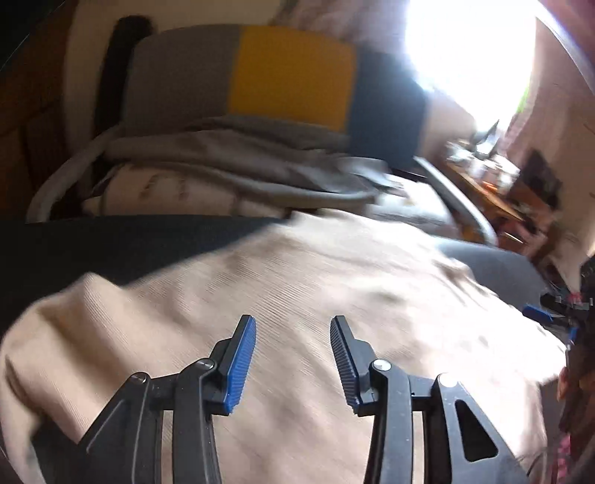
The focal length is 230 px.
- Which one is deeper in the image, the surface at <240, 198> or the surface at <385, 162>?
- I'd go with the surface at <385, 162>.
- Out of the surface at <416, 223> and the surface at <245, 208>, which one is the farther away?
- The surface at <416, 223> lies farther out.
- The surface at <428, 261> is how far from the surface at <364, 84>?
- That's roughly 68.3 cm.
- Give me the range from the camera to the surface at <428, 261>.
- About 27.5 cm.
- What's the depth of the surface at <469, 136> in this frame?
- The depth is 101.3 cm.
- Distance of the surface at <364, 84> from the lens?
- It's about 59.5 cm away.
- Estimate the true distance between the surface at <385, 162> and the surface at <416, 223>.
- Around 31.6 cm, point to point.
